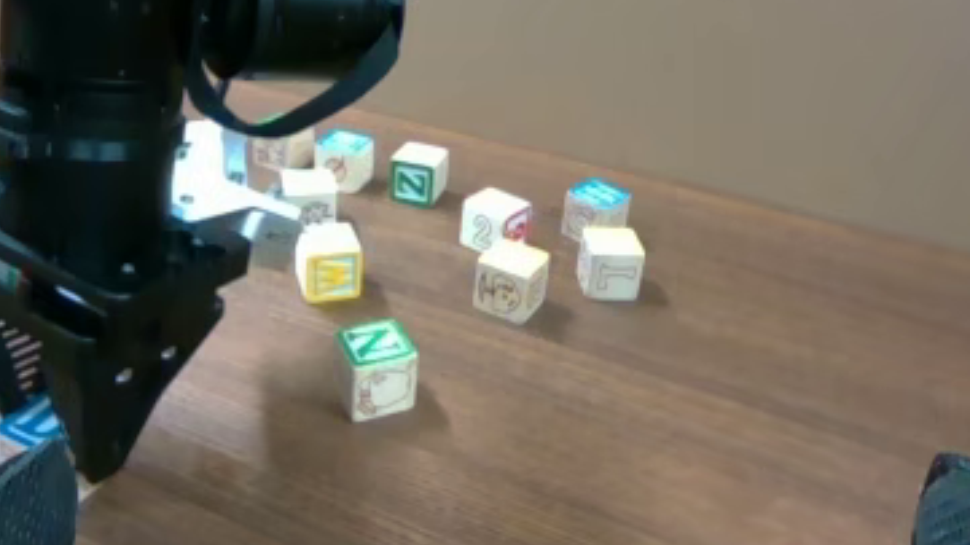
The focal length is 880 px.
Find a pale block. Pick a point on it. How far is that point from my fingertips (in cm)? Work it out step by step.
Where the fingertips would meet: pixel (495, 494), depth: about 9.5 cm
Pale block: pixel (514, 267), depth: about 45.4 cm
Forward = object depth - fingertip depth = 45.4 - 9.5 = 35.9 cm
Right of the fingertips: about 0.9 cm
Down from the fingertips: about 1.3 cm
Total distance = sqrt(forward^2 + right^2 + down^2) = sqrt(35.9^2 + 0.9^2 + 1.3^2) = 35.9 cm
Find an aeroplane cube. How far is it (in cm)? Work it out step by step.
Position in the image: (329, 245)
Opposite edges: (329, 224), (329, 302)
Size in the image = 302 - 224 = 78 px
Real size: about 4.1 cm
Depth = focal length * real size / size in the image = 880 * 4.1 / 78 = 46.3 cm
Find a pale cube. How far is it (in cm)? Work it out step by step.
Position in the image: (377, 350)
Opposite edges: (376, 323), (381, 417)
Size in the image = sqrt((381 - 376)^2 + (417 - 323)^2) = 94 px
Real size: about 4.1 cm
Depth = focal length * real size / size in the image = 880 * 4.1 / 94 = 38.4 cm
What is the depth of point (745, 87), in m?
0.60
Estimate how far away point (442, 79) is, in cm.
68.4
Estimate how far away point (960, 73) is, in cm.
54.3
